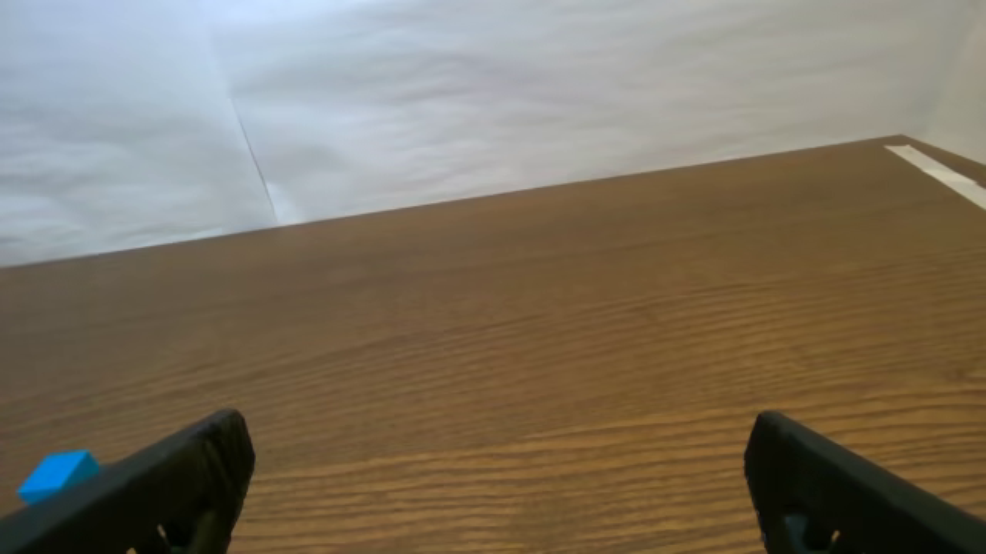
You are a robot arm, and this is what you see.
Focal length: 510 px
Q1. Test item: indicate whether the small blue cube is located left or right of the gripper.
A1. left

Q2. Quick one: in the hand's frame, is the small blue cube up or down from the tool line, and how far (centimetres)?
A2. down by 17.0 cm

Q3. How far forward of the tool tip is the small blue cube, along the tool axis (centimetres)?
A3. approximately 13.6 cm

